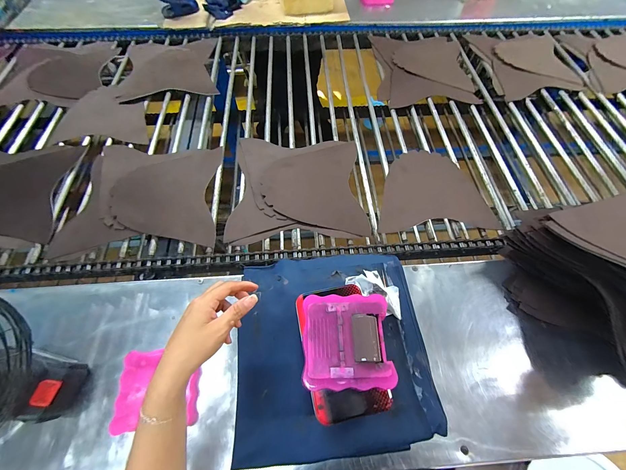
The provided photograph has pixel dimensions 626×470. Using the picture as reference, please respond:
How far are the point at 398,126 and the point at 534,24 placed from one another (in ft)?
2.523

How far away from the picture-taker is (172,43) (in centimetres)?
87.3

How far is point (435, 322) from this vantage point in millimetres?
456

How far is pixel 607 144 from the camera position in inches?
26.53

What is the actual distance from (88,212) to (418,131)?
803mm

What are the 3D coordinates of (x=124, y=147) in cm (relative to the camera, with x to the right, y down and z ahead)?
(-46.4, -21.5, 64.8)

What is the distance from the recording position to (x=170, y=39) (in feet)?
2.866

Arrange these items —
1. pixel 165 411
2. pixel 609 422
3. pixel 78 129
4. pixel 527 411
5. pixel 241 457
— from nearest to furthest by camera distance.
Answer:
pixel 165 411, pixel 241 457, pixel 527 411, pixel 609 422, pixel 78 129

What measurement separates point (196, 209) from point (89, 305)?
0.816 feet

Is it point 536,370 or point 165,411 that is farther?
point 536,370

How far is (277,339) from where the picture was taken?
0.420 metres

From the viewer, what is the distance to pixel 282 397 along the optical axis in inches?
15.23

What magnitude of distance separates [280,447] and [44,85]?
1.078m

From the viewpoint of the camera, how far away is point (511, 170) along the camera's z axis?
2.058 ft

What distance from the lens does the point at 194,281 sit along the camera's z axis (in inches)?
18.86

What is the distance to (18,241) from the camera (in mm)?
528

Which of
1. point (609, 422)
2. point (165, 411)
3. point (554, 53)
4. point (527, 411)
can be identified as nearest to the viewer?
point (165, 411)

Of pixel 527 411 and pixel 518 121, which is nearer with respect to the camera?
pixel 527 411

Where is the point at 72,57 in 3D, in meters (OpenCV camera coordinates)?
(-0.724, -0.533, 0.792)

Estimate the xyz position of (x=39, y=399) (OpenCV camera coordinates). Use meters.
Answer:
(-0.359, 0.216, 0.345)

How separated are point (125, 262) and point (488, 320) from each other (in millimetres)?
682

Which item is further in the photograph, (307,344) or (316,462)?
(316,462)

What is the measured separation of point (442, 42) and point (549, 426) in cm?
107.2
